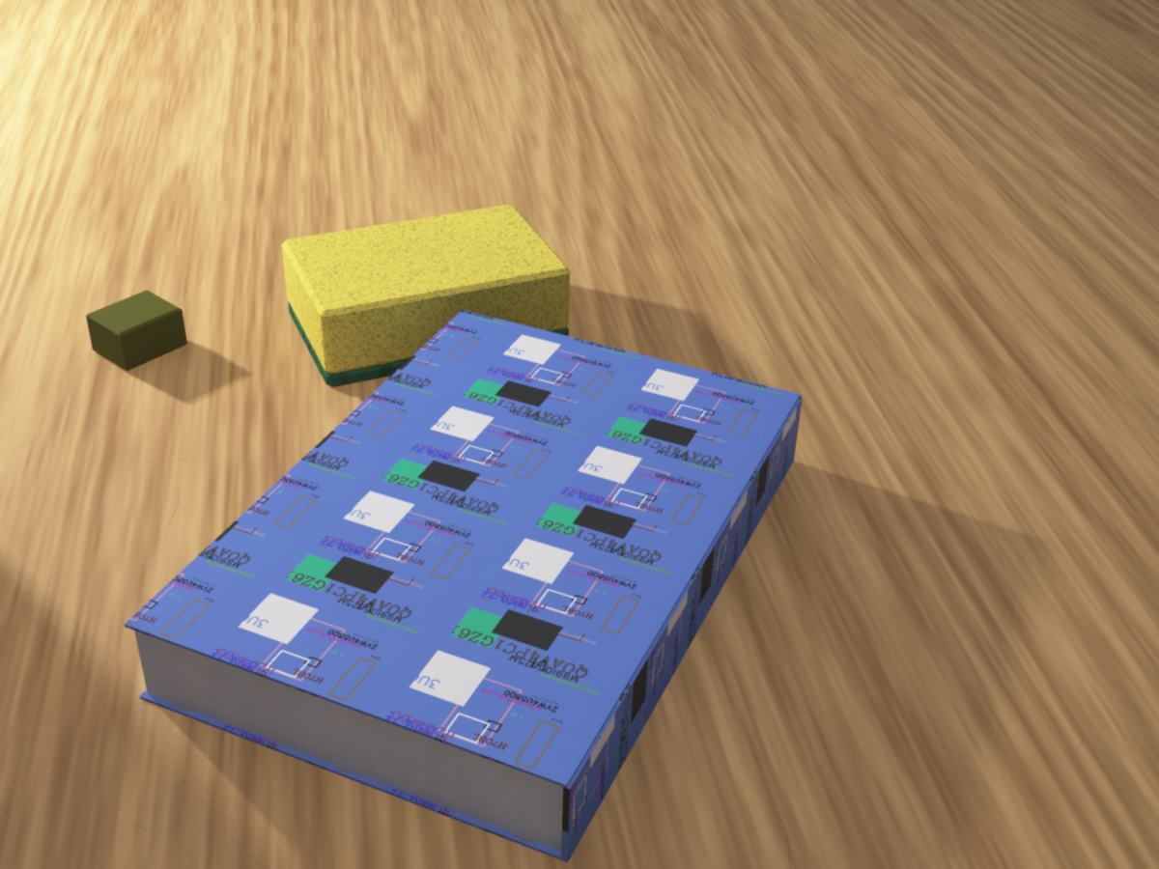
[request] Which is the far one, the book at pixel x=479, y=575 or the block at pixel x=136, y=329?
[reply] the block
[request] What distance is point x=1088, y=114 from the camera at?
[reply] approx. 863 millimetres
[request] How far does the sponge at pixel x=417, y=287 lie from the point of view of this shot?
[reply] approx. 584 millimetres
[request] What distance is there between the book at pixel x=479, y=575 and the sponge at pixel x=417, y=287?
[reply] approx. 182 millimetres
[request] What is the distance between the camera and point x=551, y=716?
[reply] approx. 391 millimetres
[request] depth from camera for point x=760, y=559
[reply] approx. 499 millimetres
